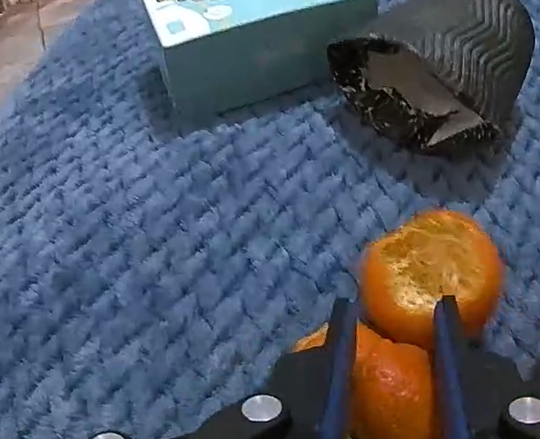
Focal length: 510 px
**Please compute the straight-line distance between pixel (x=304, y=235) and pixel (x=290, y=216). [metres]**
0.011

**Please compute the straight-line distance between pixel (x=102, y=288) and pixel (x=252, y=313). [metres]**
0.056

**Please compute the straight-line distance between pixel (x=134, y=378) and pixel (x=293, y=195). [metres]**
0.092

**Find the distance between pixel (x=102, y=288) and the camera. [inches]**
6.8

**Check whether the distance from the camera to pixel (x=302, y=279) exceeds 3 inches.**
Yes.

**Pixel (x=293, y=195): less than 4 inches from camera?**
No.

